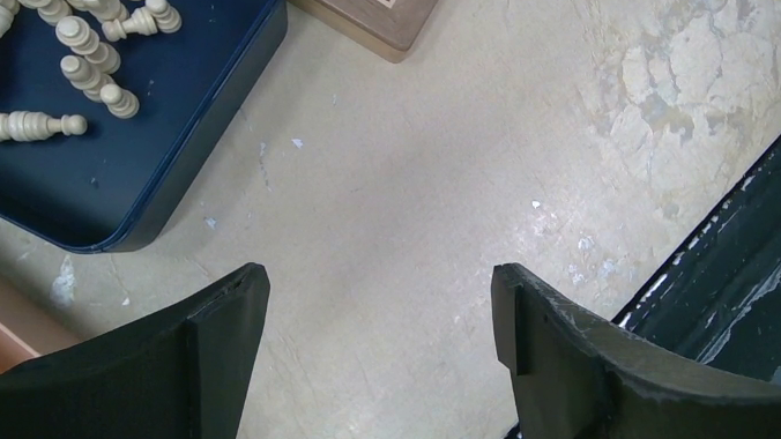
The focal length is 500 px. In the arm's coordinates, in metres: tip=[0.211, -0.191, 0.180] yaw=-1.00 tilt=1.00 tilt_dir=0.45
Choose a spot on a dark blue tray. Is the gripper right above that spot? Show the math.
Dark blue tray: at (89, 188)
Going straight down, the gripper lands at: (347, 272)
Offset right in the image ≈ -0.149 m
Offset up in the image ≈ 0.047 m
Image right, in the arm's axes = (cos(yaw), sin(yaw)) = (cos(-1.00), sin(-1.00)) = (0.540, -0.841)
Image up, in the arm's axes = (-sin(yaw), cos(yaw)) = (0.841, 0.540)
Move = offset right * image right + offset up * image up = -0.149 * (0.540, -0.841) + 0.047 * (0.841, 0.540) = (-0.041, 0.151) m
Goal = tip + move = (0.211, -0.191) + (-0.041, 0.151) = (0.170, -0.040) m
Distance to move = sqrt((-0.041)^2 + 0.151^2) = 0.156 m
Lined up (within 0.02 m)? 0.156 >= 0.02, so no
